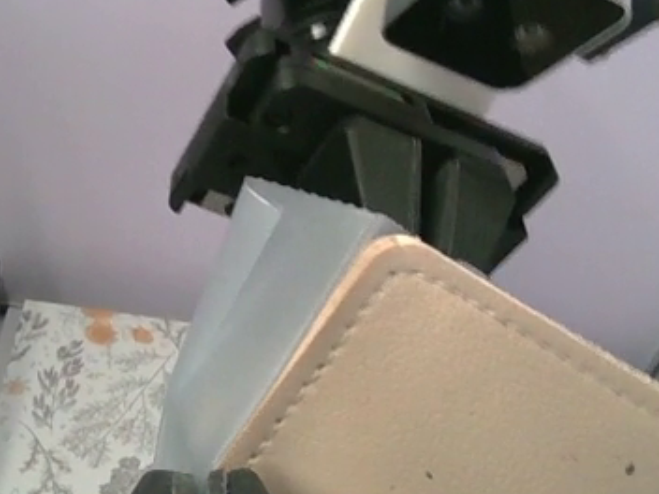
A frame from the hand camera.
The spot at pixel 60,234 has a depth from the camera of 75.2 centimeters.
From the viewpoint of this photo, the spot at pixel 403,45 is 21.5 centimeters away.
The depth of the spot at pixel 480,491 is 10.0 centimeters.
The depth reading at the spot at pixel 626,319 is 90.9 centimeters.
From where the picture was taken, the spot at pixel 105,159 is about 71.3 centimeters away.
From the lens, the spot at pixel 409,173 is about 20.8 centimeters away.
